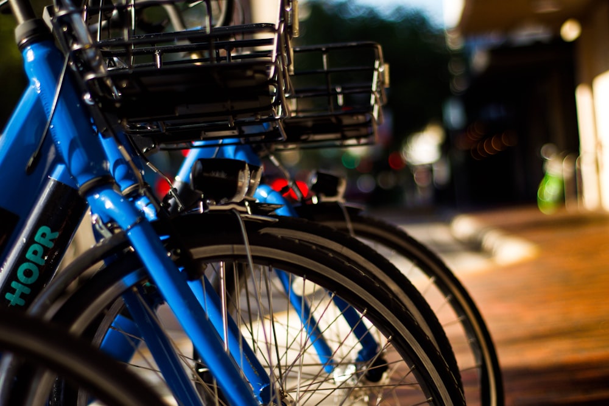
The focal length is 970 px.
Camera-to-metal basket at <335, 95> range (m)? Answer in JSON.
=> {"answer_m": 2.09}
